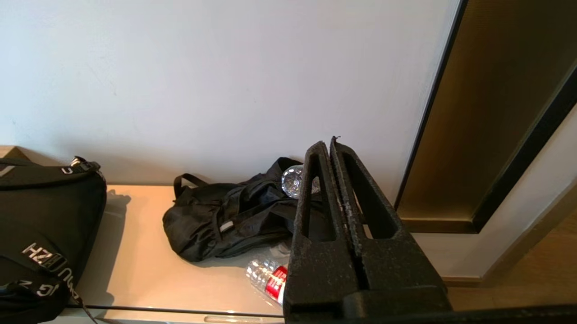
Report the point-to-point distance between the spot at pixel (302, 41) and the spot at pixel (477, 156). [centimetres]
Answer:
63.3 centimetres
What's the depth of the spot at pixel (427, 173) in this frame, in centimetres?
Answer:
89.2 centimetres
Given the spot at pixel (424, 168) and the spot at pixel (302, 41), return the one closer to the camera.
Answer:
the spot at pixel (302, 41)
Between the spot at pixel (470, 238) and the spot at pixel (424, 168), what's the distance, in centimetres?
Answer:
65.9 centimetres
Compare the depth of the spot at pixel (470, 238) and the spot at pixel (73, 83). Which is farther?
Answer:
the spot at pixel (470, 238)
